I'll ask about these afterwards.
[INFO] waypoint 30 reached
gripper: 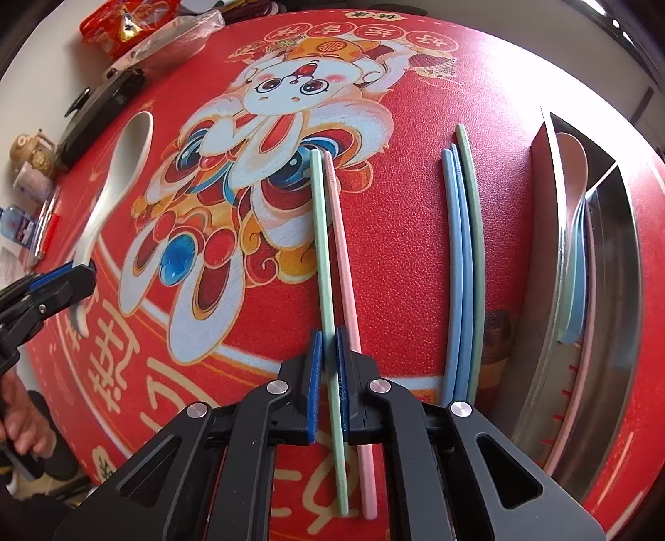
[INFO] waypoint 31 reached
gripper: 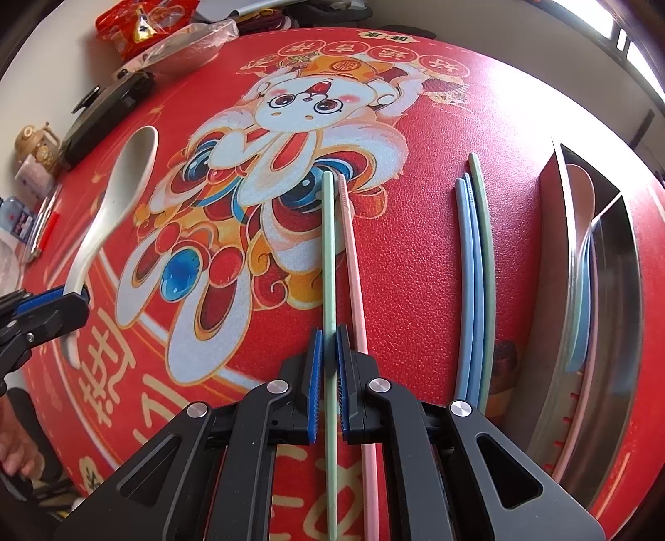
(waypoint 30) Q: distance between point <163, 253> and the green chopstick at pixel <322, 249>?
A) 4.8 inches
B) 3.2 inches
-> A
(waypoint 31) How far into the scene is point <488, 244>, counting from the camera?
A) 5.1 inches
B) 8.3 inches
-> A
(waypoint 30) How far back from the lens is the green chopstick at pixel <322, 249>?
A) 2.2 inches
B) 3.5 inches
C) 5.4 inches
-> C
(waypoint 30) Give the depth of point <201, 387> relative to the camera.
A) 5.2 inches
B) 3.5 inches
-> A
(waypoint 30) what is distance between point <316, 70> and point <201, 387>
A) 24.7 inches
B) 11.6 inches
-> B
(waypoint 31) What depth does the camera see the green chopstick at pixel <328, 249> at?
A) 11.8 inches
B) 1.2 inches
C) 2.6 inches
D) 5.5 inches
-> D
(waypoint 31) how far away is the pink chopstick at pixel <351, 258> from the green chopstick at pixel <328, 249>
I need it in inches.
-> 0.6 inches
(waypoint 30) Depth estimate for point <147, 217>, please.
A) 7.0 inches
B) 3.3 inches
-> A
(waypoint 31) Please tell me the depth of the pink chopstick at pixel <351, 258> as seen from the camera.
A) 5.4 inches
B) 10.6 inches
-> A
